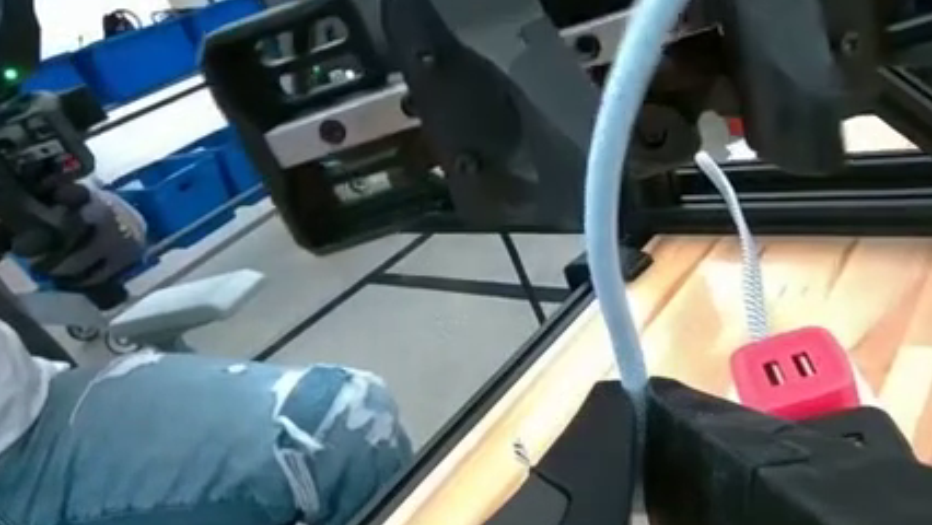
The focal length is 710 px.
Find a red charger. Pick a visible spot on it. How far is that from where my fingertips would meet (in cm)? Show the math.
Where the fingertips would meet: pixel (626, 408), depth ≈ 10.9 cm
Red charger: pixel (790, 370), depth ≈ 21.4 cm
Ahead = object depth - fingertip depth = 21.4 - 10.9 = 10.5 cm
Right of the fingertips ≈ 6.0 cm
Down from the fingertips ≈ 0.7 cm
Straight-line distance = √(ahead² + right² + down²) = √(10.5² + 6.0² + 0.7²) = 12.1 cm
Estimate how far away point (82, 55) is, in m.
2.547
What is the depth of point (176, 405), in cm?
70.5
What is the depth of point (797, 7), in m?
0.116
